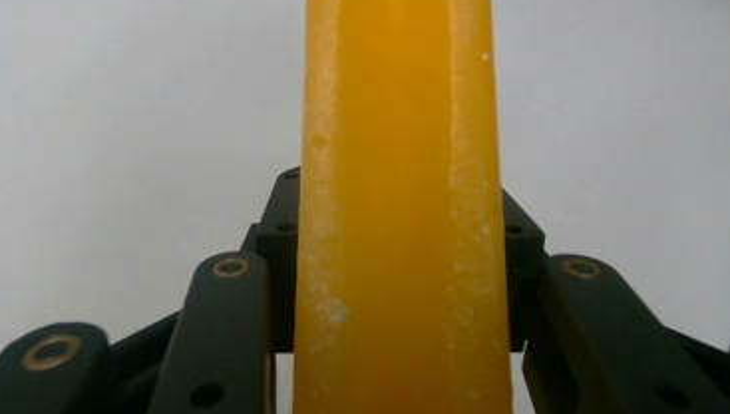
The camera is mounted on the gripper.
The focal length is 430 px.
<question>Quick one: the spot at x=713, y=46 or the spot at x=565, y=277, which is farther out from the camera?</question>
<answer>The spot at x=713, y=46.</answer>
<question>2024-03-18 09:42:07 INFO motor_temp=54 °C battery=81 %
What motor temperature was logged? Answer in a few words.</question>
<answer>54 °C</answer>
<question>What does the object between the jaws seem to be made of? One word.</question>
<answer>Plastic</answer>
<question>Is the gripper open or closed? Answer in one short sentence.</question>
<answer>The gripper is partly open, with an object between its jaws.</answer>
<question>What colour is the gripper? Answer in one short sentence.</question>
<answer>The gripper is black.</answer>
